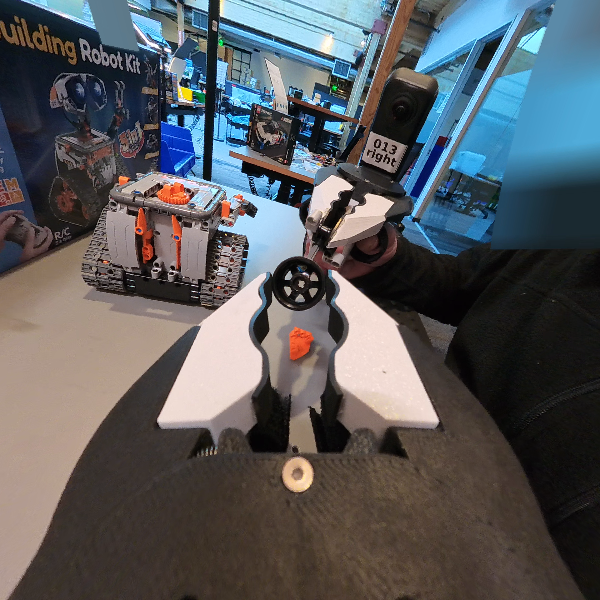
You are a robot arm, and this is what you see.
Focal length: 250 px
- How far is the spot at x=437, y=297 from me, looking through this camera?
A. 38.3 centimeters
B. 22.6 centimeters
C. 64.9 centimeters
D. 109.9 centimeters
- A. 38.3 centimeters
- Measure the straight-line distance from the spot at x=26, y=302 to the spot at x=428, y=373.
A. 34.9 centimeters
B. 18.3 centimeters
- A. 34.9 centimeters
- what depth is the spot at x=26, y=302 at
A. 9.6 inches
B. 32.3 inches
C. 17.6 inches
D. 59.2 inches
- A. 9.6 inches
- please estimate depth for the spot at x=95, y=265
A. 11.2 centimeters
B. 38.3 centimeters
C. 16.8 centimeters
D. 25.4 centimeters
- D. 25.4 centimeters
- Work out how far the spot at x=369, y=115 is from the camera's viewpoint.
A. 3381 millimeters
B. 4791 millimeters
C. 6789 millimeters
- A. 3381 millimeters
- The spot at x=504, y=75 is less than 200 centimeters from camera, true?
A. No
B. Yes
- A. No
